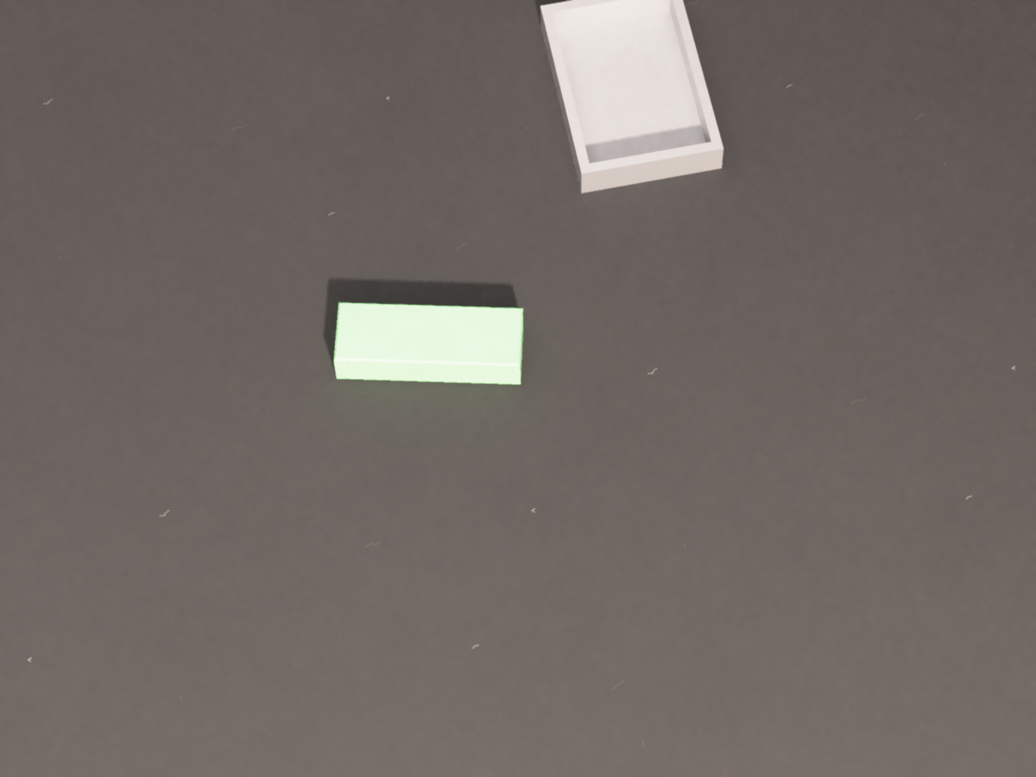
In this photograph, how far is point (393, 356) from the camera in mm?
1160

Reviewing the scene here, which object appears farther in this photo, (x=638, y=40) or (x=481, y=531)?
(x=638, y=40)

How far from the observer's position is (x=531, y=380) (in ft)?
3.852

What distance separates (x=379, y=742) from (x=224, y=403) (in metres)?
0.171

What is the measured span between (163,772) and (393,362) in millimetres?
201

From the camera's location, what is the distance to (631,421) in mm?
1164

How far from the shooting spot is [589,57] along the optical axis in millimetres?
1247

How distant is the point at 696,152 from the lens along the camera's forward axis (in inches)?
47.50

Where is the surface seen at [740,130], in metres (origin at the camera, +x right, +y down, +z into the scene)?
(0.102, -0.118, 1.231)

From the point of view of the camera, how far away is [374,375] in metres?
1.171

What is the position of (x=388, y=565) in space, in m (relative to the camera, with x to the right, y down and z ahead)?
(-0.055, 0.075, 1.135)

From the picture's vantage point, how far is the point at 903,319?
3.888 ft

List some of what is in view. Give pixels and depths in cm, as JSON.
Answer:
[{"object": "block", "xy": [429, 343], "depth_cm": 116.2}]

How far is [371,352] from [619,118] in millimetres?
170

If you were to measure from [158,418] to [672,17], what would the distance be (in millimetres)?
307

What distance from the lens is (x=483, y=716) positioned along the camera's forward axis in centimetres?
110.4

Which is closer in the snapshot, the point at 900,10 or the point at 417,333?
the point at 417,333
